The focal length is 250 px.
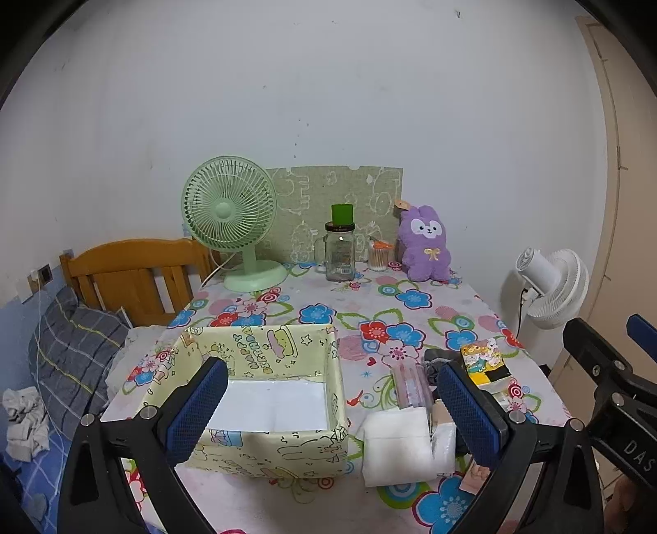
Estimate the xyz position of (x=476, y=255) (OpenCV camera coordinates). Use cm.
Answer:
(49.2, -10.7, 74.8)

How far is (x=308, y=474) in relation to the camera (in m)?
0.194

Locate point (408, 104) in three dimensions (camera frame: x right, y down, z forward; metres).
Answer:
(0.217, -0.510, 0.550)

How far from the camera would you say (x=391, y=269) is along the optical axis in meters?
0.693

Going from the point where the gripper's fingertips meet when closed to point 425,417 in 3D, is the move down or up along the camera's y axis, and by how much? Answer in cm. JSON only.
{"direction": "down", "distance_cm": 10.7}

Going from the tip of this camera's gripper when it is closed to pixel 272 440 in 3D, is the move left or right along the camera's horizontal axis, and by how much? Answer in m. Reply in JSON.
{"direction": "left", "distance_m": 0.044}

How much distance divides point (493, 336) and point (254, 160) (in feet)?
2.376

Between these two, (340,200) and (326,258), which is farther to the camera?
(340,200)

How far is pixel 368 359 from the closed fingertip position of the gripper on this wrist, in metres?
0.267

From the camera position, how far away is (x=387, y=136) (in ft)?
1.960

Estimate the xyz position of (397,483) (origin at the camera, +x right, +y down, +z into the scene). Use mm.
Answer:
(64, 191, 185)

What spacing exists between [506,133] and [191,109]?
99.2 centimetres

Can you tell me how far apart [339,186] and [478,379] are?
1.946ft

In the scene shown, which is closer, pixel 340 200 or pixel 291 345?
pixel 291 345

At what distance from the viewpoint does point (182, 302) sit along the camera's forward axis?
0.786 metres

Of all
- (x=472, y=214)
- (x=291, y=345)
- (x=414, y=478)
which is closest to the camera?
(x=414, y=478)

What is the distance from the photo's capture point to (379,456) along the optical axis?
20.9 cm

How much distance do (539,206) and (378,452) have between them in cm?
96.2

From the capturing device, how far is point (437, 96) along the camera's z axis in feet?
1.738

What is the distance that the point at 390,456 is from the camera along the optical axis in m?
0.207

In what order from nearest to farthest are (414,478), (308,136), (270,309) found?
(414,478) < (270,309) < (308,136)

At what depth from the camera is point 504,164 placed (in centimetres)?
60.7

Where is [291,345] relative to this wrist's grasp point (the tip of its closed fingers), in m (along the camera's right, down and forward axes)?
(-0.048, 0.037, 0.171)

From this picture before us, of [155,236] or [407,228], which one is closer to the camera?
[407,228]

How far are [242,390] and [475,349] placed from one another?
30.9 cm

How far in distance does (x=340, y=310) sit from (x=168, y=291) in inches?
25.58

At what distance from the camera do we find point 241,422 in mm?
264
